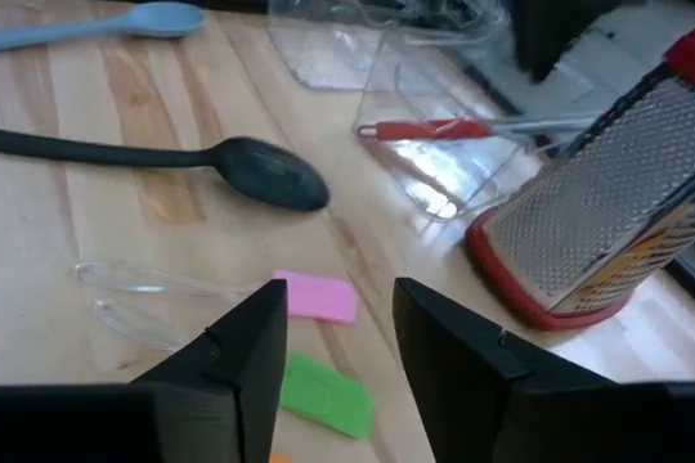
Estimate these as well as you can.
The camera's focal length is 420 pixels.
Compared with the fingertips, the pink block sits off to the side by 0.8 cm to the left.
Along the tool axis, the pink block sits beyond the tool tip by 15.9 cm.
